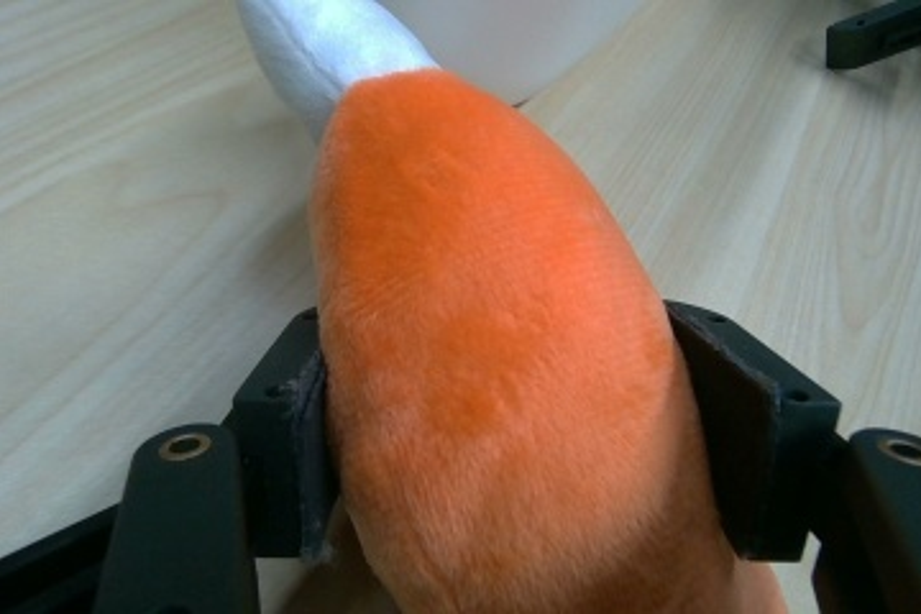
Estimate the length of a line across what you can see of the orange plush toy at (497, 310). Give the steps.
Actual size ≈ 4.9 cm
Edge pixels: (327, 380), (633, 256)
Apparent size = √((633 − 327)² + (380 − 256)²) = 330 px
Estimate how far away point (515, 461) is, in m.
0.07
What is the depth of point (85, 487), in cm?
10.1
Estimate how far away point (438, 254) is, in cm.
7.7
